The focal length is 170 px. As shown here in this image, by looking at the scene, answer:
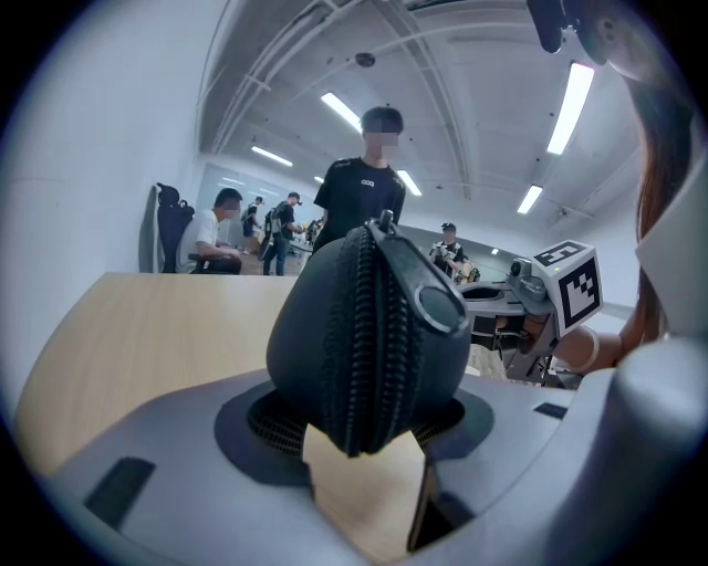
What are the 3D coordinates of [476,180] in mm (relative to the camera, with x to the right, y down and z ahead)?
(2630, -2245, 2939)

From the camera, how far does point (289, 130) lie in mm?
2884

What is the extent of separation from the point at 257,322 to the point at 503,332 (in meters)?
0.540

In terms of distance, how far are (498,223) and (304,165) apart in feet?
18.270

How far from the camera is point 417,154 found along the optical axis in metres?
2.897

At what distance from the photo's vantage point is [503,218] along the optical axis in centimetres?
323.3

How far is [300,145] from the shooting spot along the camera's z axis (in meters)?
3.465

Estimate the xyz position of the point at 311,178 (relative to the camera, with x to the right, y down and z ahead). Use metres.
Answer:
(-1.539, -3.420, 4.945)

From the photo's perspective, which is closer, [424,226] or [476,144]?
[476,144]

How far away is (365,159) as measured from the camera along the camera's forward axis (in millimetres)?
848

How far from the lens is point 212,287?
1.725ft

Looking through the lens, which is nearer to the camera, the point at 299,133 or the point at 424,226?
the point at 299,133

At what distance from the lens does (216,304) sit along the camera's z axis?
439 mm

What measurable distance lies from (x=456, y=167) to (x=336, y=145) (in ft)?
8.972

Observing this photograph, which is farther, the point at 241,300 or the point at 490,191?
the point at 490,191

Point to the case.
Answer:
(370, 344)

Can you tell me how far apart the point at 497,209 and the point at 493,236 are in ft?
2.272

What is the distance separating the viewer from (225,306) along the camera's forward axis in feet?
1.466
